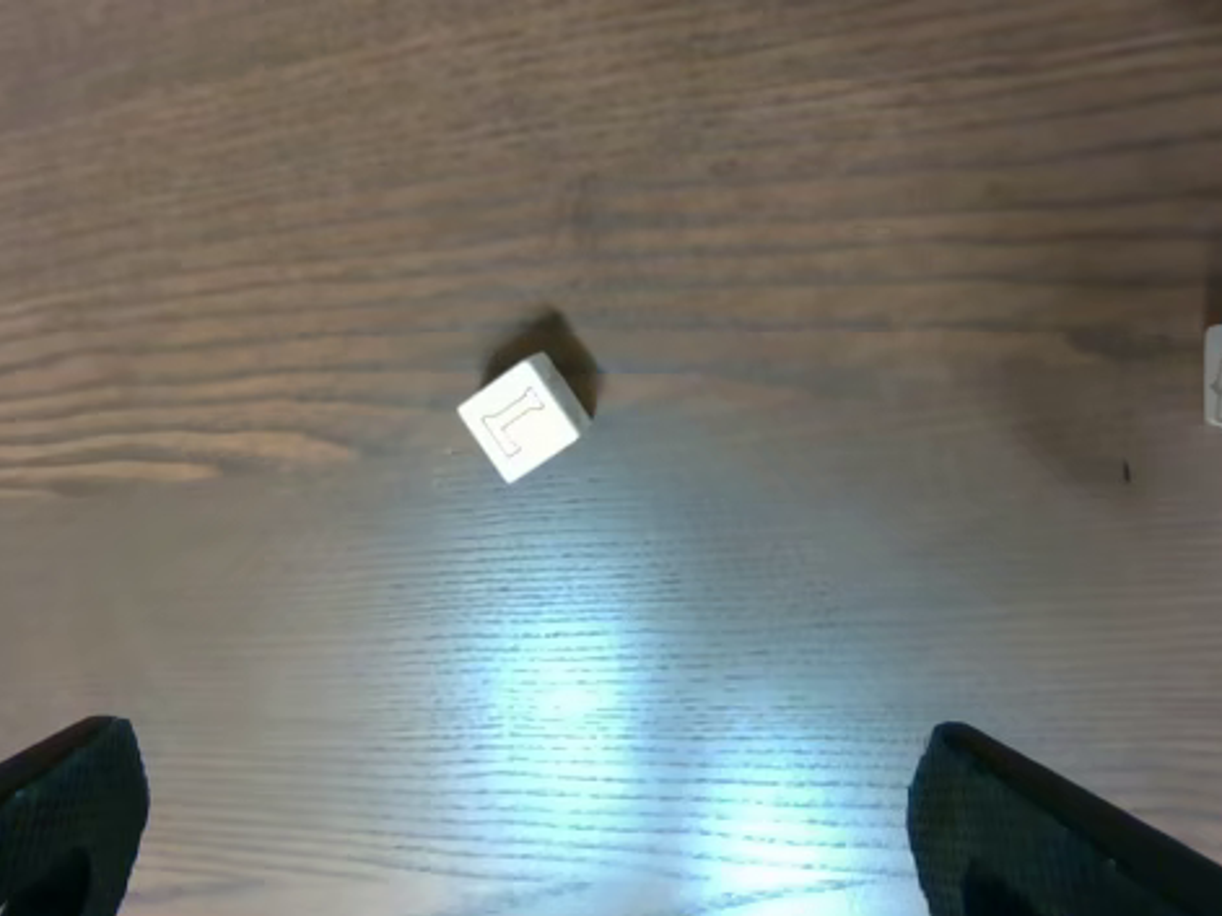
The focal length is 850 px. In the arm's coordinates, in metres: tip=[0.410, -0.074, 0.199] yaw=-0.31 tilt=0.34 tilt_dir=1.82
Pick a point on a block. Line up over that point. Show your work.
Block: pixel (522, 413)
Where the gripper would land: (627, 463)
Offset right in the image: about -0.032 m
Offset up in the image: about 0.020 m
Image right, in the arm's axes = (cos(yaw), sin(yaw)) = (cos(-0.31), sin(-0.31)) = (0.952, -0.305)
Image up, in the arm's axes = (-sin(yaw), cos(yaw)) = (0.305, 0.952)
Move = offset right * image right + offset up * image up = -0.032 * (0.952, -0.305) + 0.020 * (0.305, 0.952) = (-0.024, 0.029) m
New position = tip + move = (0.410, -0.074) + (-0.024, 0.029) = (0.386, -0.045) m
Distance to move = sqrt((-0.024)^2 + 0.029^2) = 0.038 m
Lined up before the move (within 0.02 m)? 0.038 >= 0.02, so no
